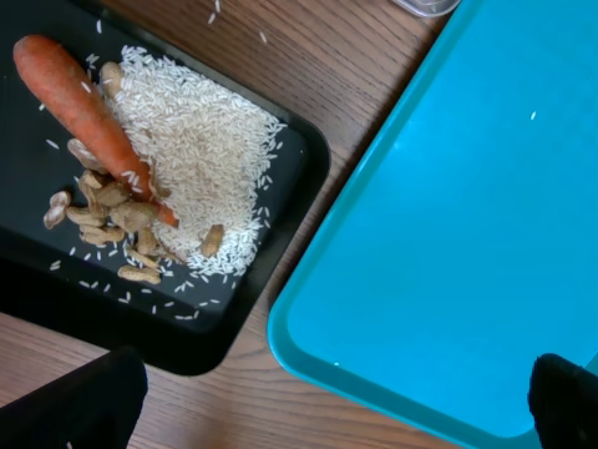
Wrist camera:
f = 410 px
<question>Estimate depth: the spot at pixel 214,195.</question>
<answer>It's 27.4 cm away.</answer>
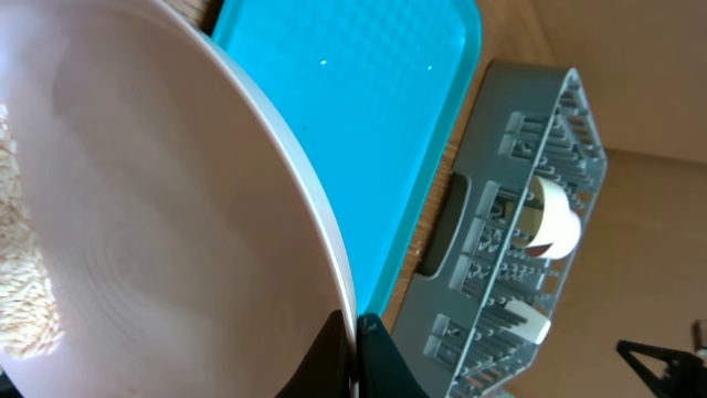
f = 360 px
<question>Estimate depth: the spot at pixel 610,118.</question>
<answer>It's 83.3 cm away.</answer>
